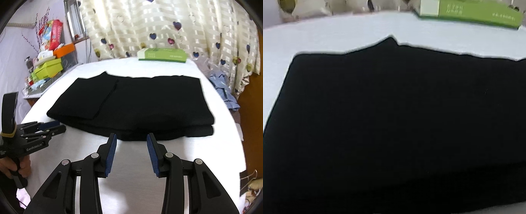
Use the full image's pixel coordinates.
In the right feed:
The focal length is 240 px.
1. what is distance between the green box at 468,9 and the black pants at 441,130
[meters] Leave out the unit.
0.377
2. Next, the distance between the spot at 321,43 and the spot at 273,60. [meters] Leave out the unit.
0.077
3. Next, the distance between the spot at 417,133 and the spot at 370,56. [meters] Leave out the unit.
0.130
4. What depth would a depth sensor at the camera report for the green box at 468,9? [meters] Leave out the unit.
0.449
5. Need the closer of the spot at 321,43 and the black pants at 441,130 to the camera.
black pants at 441,130
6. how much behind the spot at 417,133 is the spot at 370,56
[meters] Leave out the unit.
0.094
